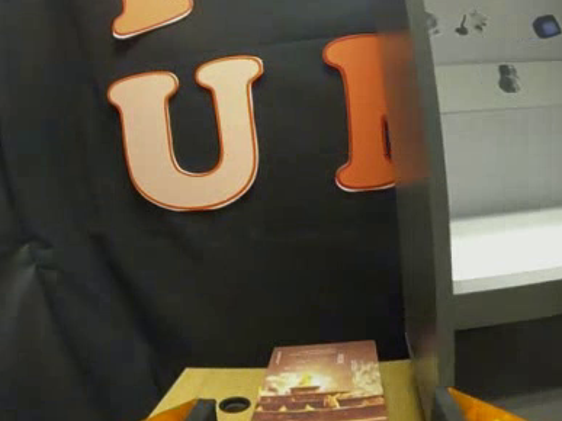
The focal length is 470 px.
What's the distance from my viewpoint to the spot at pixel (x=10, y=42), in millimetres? 861 millimeters
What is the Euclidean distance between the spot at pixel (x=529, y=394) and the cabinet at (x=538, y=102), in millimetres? 466 millimeters
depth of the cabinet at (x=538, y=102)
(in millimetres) 598 millimeters
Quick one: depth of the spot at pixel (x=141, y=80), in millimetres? 880 millimeters
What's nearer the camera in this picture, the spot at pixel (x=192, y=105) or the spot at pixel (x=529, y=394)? the spot at pixel (x=529, y=394)
